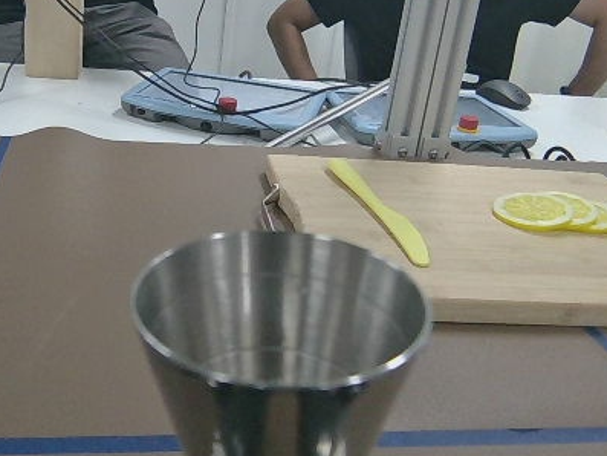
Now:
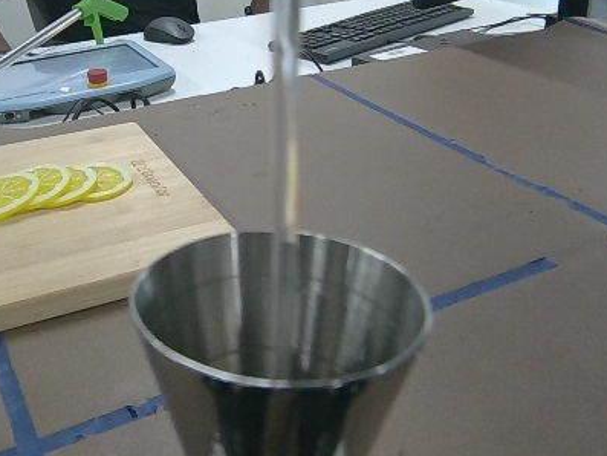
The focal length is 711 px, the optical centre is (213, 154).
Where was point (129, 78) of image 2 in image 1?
[496, 131]
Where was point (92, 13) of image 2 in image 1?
hidden
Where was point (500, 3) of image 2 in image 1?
out of view
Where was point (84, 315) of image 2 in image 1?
out of view
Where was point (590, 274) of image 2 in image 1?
out of view
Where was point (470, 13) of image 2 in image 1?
out of view
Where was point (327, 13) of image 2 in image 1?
out of view
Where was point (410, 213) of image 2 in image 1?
out of view
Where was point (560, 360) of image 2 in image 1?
out of view
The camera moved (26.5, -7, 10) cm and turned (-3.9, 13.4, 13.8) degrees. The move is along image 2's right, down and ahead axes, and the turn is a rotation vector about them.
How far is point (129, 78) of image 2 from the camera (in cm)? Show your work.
Same point in image 1: (496, 131)
Lens distortion: small
Corrected for the turn = (496, 131) rotated by (3.9, -13.4, -13.8) degrees = (301, 41)
Disparity in x = 301 - 129 = 172 px
Pixels from centre = 301 - 213 = 88 px
Depth = (focal length × move right - pixels from centre × move ahead) / disparity = (711 × 26.5 - 88 × 10) / 172 = (18841.5 - 880) / 172 = 17961.5 / 172 = 104.4 cm
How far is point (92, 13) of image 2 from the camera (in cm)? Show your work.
Same point in image 1: hidden, so can't triangulate
Estimated depth ≈ 125.9 cm
